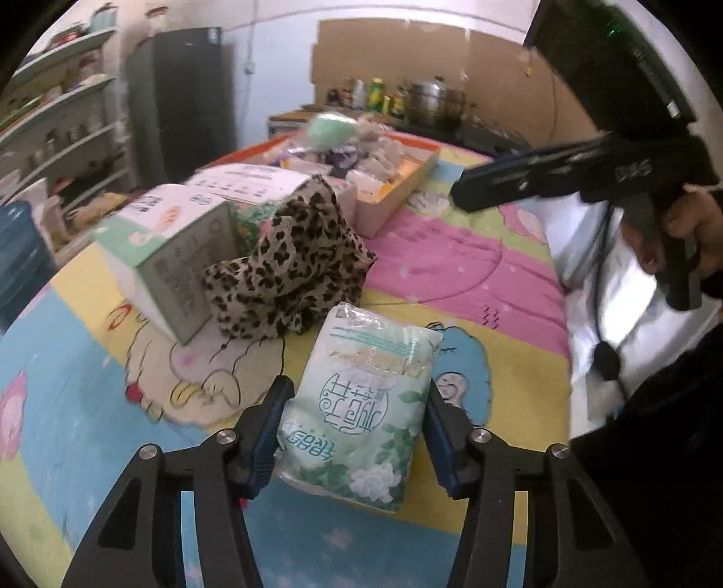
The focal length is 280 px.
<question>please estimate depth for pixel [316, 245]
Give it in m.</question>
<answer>0.127</answer>
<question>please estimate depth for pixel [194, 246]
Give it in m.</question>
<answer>0.127</answer>
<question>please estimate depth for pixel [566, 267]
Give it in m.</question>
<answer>1.363</answer>
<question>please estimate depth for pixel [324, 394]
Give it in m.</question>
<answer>0.097</answer>
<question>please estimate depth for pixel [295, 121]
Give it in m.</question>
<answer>1.047</answer>
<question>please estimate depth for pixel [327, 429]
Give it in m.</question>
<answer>0.088</answer>
